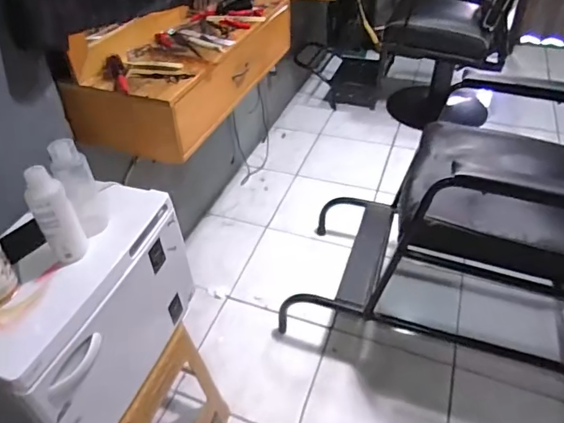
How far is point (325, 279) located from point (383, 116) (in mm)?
1181

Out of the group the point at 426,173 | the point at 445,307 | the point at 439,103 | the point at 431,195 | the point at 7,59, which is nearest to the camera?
the point at 7,59

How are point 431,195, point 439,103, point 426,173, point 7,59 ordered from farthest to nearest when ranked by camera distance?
point 439,103 → point 426,173 → point 431,195 → point 7,59

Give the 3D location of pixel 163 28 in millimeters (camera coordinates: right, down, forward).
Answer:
(-357, -552, 1339)

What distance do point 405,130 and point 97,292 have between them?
1.984 m

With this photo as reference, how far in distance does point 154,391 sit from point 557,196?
0.996 meters

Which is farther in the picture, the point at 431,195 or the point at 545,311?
the point at 545,311

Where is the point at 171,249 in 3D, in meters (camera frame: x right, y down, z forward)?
(-0.243, 0.083, 1.005)

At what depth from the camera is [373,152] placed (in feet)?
7.644

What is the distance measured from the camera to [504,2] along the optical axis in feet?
6.692

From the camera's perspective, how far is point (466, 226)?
1.132 m

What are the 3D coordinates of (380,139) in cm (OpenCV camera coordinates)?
(50.8, -37.7, 240.4)

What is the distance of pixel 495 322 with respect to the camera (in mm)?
1710

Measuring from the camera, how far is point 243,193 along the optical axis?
2.184m

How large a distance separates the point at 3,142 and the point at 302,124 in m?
1.852

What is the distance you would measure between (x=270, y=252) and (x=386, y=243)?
1.662 ft

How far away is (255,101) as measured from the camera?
2.245m

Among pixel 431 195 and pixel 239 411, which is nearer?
pixel 431 195

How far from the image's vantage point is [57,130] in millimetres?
1085

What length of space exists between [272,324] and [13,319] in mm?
1013

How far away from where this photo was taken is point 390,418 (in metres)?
1.390

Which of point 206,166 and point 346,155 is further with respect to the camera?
point 346,155

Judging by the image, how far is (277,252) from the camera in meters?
1.938
